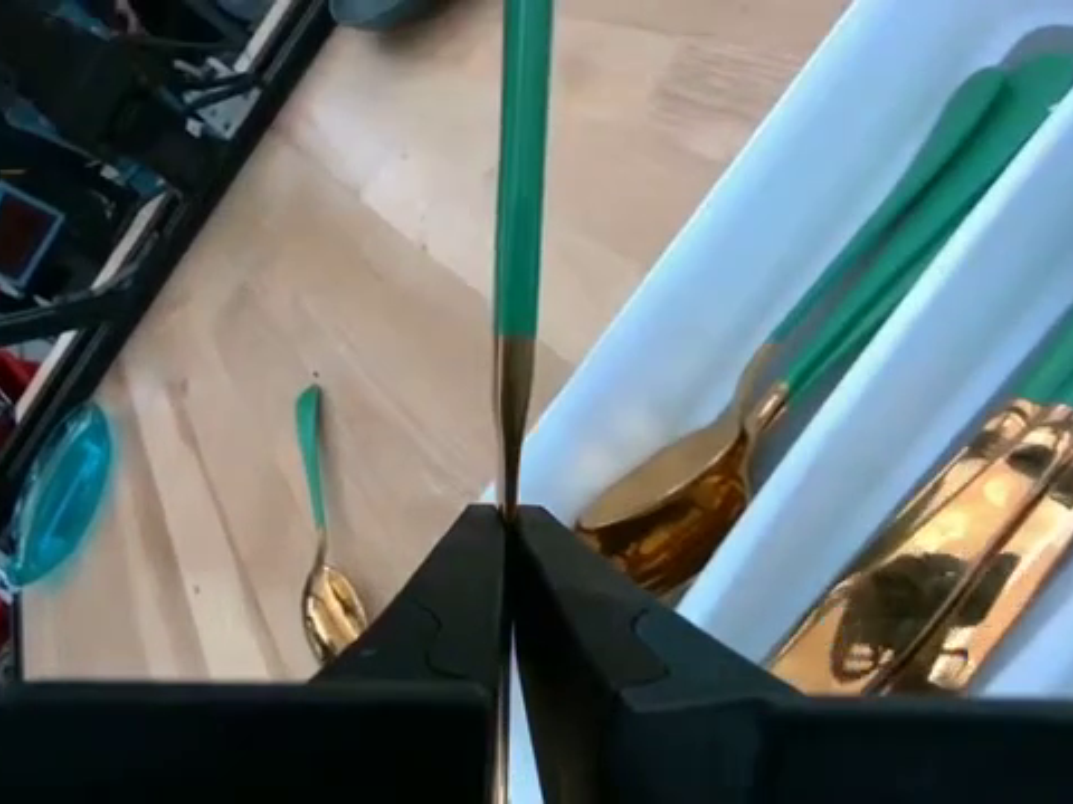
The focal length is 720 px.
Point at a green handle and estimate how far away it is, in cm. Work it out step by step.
Location: (1040, 81)
Opposite edges: (789, 396), (1059, 57)
Size in the image = √((1059 - 789)² + (396 - 57)²) = 433 px
Physical size ≈ 11.4 cm
Depth = focal length × physical size / size in the image = 720 × 11.4 / 433 = 19.0 cm
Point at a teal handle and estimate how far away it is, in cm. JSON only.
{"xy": [964, 112], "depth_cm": 20.1}
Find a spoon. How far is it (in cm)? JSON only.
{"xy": [334, 613], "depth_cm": 31.1}
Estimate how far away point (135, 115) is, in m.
0.560
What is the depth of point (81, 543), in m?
0.538
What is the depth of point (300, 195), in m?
0.510
